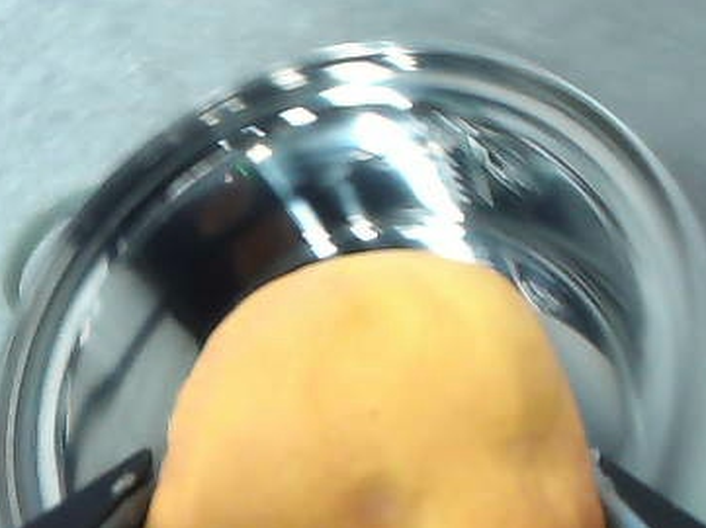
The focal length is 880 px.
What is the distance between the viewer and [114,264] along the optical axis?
0.334m

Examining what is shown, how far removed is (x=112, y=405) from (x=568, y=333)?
174 millimetres

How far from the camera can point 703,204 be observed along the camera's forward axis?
0.409 m

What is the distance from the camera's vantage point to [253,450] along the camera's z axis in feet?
0.320

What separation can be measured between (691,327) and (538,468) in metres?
0.160

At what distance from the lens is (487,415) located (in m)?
0.097

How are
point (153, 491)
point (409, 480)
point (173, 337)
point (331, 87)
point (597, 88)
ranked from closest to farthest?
point (409, 480) → point (153, 491) → point (331, 87) → point (173, 337) → point (597, 88)

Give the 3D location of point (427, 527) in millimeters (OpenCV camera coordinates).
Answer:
(8, 28, 91)

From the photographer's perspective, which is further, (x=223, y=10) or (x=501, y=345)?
(x=223, y=10)

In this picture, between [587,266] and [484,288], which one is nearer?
[484,288]

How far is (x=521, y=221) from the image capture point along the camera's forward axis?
338 millimetres

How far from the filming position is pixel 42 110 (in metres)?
0.606

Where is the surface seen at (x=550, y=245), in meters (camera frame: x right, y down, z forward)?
(0.074, -0.007, 0.330)

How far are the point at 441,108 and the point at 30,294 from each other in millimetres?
164

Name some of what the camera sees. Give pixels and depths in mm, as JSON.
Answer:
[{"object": "pot", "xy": [351, 188], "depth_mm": 358}, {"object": "potato", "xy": [370, 511], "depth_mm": 92}]

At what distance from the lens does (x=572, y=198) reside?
30.7 cm

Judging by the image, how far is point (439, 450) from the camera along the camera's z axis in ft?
0.310

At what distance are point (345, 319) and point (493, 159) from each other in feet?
0.769
